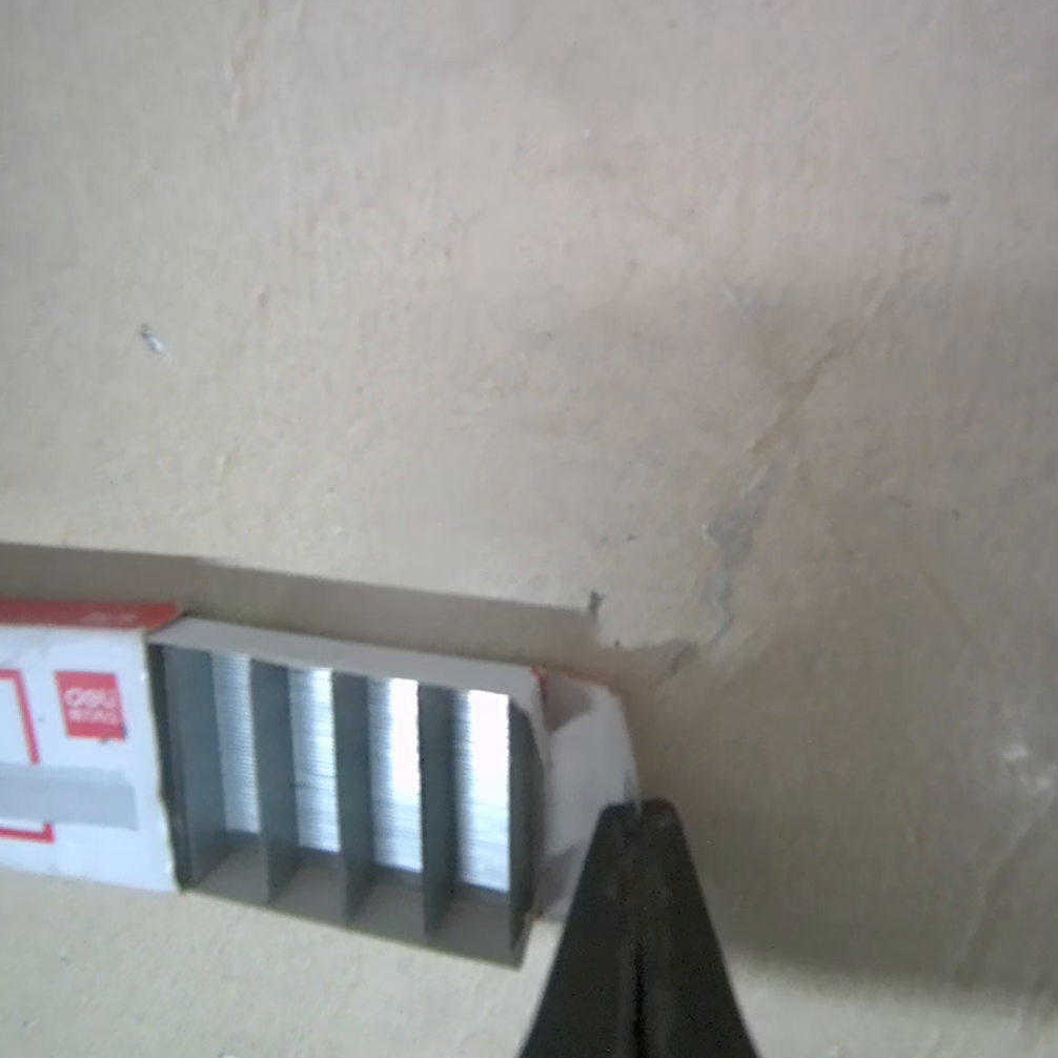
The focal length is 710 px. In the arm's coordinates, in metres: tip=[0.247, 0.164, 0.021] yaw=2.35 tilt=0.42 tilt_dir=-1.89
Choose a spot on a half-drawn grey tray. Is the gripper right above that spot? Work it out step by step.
Half-drawn grey tray: pixel (339, 656)
Spot straight below the gripper: (640, 818)
Offset right in the picture ≈ -0.043 m
Offset up in the picture ≈ 0.022 m
Picture right, in the arm's axes = (cos(yaw), sin(yaw)) = (cos(2.35), sin(2.35)) = (-0.703, 0.711)
Picture up, in the arm's axes = (-sin(yaw), cos(yaw)) = (-0.711, -0.703)
Move = offset right × picture right + offset up × picture up = -0.043 × (-0.703, 0.711) + 0.022 × (-0.711, -0.703) = (0.015, -0.046) m
New position = tip + move = (0.247, 0.164) + (0.015, -0.046) = (0.262, 0.118) m
Distance to move = √(0.015² + (-0.046)²) = 0.048 m
Lined up (within 0.02 m)? 0.048 ≥ 0.02, so no
